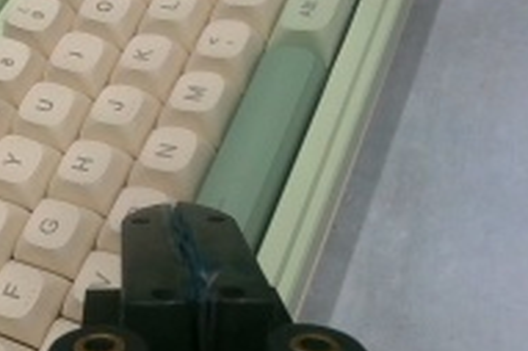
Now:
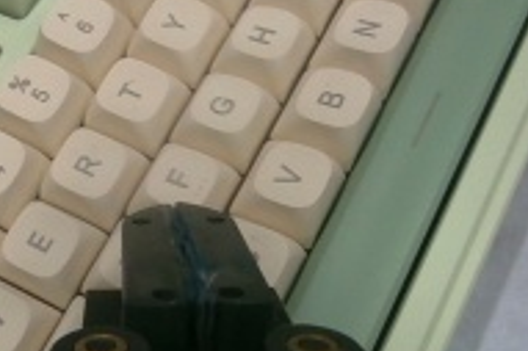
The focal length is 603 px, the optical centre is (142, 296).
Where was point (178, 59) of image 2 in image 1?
[16, 190]
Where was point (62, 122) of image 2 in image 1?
out of view
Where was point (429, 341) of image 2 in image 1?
out of view
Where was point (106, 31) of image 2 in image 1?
out of view
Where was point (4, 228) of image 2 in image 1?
out of view
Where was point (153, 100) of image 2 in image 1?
out of view
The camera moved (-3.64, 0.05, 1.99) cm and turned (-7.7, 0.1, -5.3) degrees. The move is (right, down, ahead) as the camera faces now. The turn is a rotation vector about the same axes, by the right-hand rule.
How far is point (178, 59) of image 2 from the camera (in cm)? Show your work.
In image 1: (16, 190)
Lens distortion: small
Without the rotation = (16, 190) rotated by (7.7, -0.1, 5.3) degrees = (25, 92)
Disparity in x = 25 - 178 = -153 px
Pixels from centre = 25 - 142 = -117 px
Depth = (focal length · move right - pixels from centre · move ahead) / disparity = (603 · (-3.64) - (-117) · 1.99) / (-153) = (-2194.92 - (-232.83)) / (-153) = -1962.09 / (-153) = 12.8 cm
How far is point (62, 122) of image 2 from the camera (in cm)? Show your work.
In image 1: out of view, so can't triangulate
Depth by eye ≈ 12.6 cm
